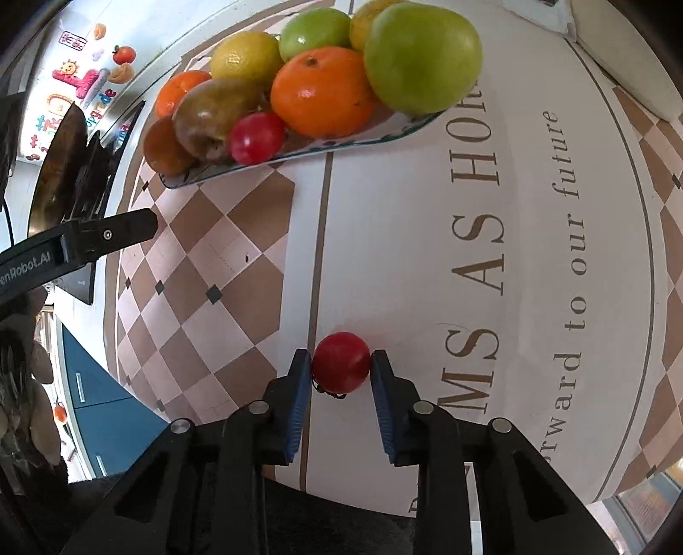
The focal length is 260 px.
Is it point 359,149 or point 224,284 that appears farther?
point 224,284

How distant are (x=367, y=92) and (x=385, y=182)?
5.2 cm

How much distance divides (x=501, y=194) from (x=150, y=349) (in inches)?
12.34

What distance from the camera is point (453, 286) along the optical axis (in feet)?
0.406

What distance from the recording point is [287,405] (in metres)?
0.083

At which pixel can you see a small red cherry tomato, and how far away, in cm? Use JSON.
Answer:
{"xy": [342, 362], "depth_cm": 11.9}

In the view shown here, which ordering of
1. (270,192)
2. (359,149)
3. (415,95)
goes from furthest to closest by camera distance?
(270,192)
(359,149)
(415,95)

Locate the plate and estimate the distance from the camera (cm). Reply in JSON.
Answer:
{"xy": [342, 145], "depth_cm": 11.7}

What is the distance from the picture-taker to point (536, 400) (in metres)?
0.102

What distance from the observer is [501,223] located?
11.5 cm

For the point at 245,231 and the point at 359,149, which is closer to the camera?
the point at 359,149

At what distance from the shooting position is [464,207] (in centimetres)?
12.3

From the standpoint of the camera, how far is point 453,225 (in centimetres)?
12.5

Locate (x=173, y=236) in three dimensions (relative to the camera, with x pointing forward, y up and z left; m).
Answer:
(0.203, 0.049, 0.152)

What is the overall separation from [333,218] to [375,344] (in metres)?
0.074

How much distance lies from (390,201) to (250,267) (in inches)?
3.84

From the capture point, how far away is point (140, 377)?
21.8 cm

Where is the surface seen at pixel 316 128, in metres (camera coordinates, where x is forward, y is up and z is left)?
(0.117, 0.083, 0.012)

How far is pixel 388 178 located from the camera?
138 mm
